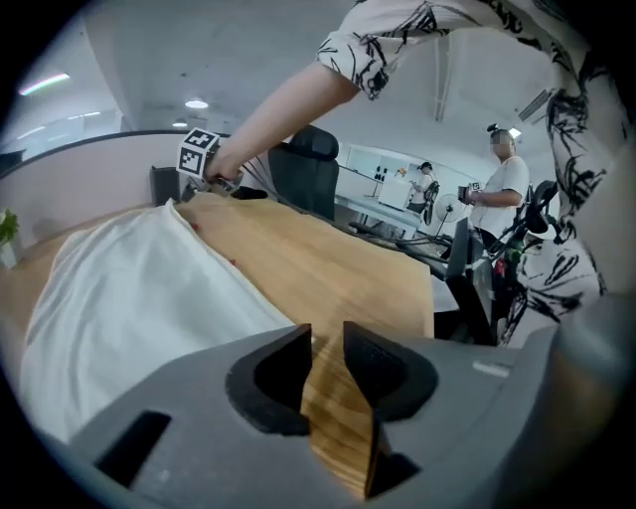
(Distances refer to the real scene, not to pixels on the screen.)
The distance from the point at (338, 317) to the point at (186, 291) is 17.6 centimetres.
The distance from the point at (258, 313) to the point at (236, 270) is 7.0 centimetres.
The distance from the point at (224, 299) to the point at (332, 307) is 12.4 centimetres.
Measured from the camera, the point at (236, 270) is 17.9 centimetres away.
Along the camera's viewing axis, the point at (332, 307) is 17.7 centimetres out.
